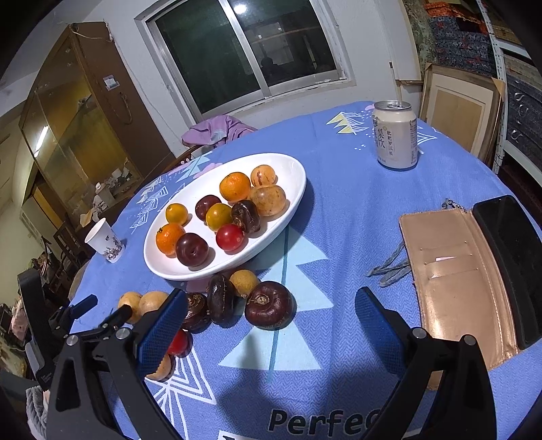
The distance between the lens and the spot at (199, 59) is 1.03 meters.
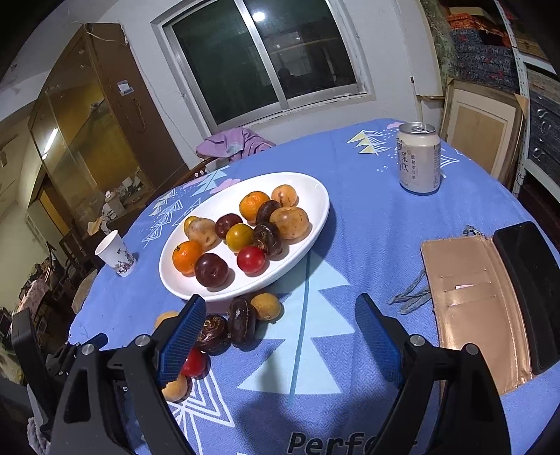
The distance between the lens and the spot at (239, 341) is 0.17 meters.
